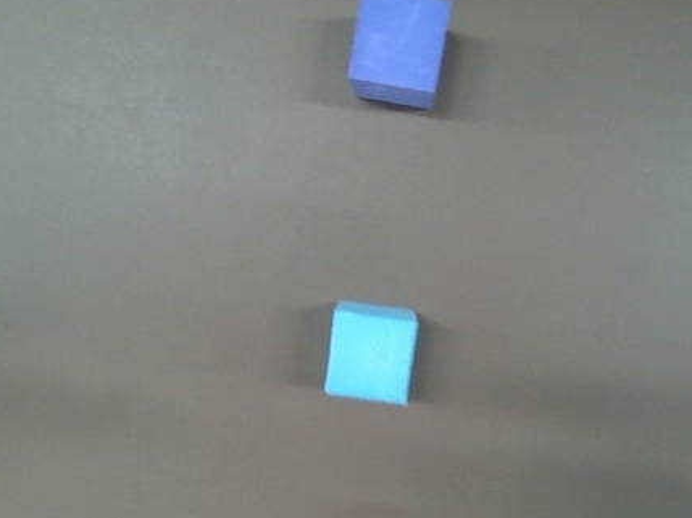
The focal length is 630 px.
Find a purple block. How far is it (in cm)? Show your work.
Location: (400, 47)
Edge pixels: (352, 40), (444, 56)
Apparent size = √((444 − 352)² + (56 − 40)²) = 93 px
True size ≈ 6.3 cm
Depth = focal length × true size / apparent size = 630 × 6.3 / 93 = 42.7 cm
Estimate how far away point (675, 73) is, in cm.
45.8
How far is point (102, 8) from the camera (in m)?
0.484
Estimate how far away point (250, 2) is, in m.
0.475
